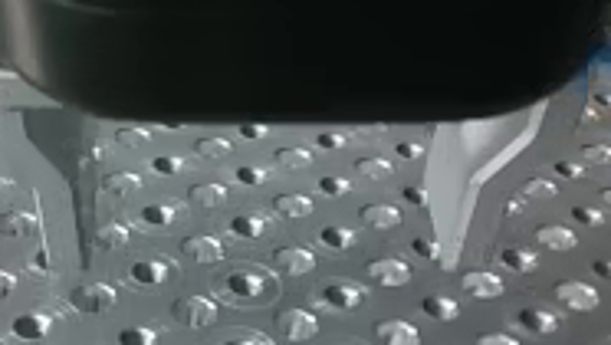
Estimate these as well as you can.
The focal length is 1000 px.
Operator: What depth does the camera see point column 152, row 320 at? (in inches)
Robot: ~7.5 in
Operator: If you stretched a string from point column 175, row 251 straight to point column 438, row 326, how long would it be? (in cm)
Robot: ~5.6 cm
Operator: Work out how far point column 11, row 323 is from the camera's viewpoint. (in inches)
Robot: ~7.2 in
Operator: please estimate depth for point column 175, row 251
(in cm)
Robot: ~20.9 cm
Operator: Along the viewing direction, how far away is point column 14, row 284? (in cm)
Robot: ~19.2 cm
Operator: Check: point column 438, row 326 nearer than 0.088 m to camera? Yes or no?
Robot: no
